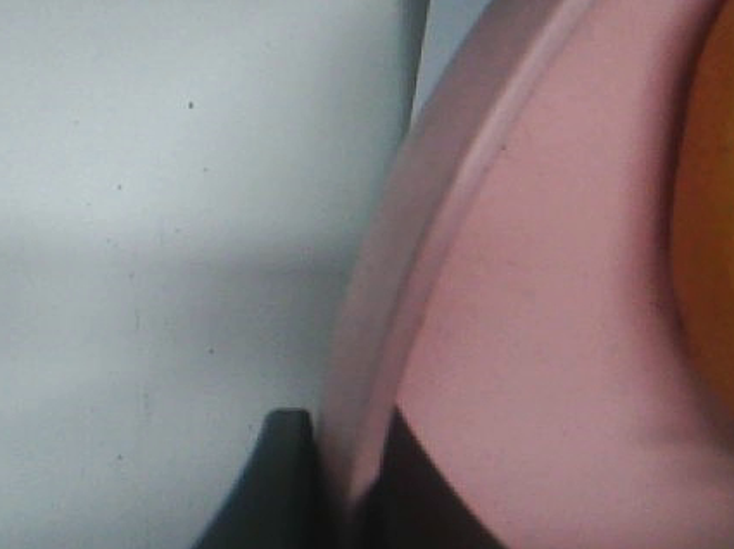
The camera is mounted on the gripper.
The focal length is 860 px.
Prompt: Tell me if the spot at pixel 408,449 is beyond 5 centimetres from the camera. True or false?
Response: true

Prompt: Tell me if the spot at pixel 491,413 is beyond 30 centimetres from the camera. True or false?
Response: false

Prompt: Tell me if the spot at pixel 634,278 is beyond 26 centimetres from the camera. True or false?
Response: false

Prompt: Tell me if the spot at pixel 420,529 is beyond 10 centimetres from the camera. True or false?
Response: false

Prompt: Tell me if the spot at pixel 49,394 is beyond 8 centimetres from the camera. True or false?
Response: true

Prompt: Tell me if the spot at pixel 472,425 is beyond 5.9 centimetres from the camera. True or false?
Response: true

